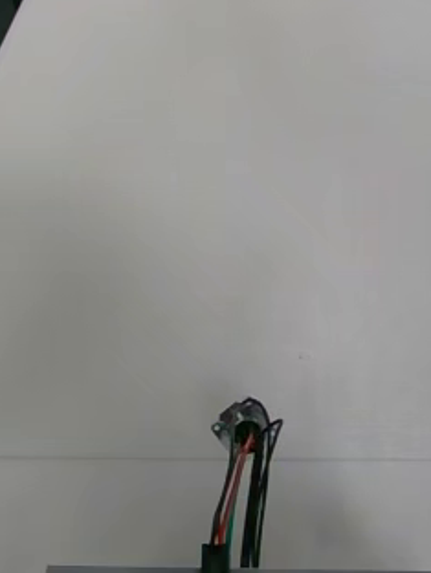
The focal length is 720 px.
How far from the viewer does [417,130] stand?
75.0cm

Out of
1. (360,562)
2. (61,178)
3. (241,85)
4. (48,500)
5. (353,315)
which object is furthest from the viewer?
(241,85)

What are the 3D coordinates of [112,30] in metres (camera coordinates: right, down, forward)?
(-0.142, -0.355, 0.956)

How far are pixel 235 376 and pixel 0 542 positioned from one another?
20.4 centimetres

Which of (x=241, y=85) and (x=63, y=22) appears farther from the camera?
(x=63, y=22)

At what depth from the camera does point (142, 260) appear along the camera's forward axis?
672mm

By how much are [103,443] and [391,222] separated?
32.3 cm

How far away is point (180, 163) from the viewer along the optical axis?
754 mm

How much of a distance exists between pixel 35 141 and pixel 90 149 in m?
0.071

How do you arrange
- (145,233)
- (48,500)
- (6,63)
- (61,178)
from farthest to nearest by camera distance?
1. (6,63)
2. (61,178)
3. (145,233)
4. (48,500)

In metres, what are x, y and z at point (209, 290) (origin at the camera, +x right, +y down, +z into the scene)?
(-0.005, 0.001, 0.641)

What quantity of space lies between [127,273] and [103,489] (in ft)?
0.665

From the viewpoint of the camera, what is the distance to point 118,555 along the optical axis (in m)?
0.502

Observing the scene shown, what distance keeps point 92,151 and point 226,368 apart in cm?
32.5

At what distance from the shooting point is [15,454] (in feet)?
1.831

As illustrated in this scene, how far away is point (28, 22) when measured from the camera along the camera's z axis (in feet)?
3.284

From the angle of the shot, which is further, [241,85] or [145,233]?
[241,85]

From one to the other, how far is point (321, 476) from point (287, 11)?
64.9 centimetres

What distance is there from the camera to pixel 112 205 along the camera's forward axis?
72.3cm

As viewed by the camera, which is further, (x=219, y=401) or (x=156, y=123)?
(x=156, y=123)

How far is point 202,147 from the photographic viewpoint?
0.769 meters

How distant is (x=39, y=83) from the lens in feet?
2.914

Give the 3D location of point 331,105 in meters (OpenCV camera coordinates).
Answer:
(0.129, -0.204, 0.793)
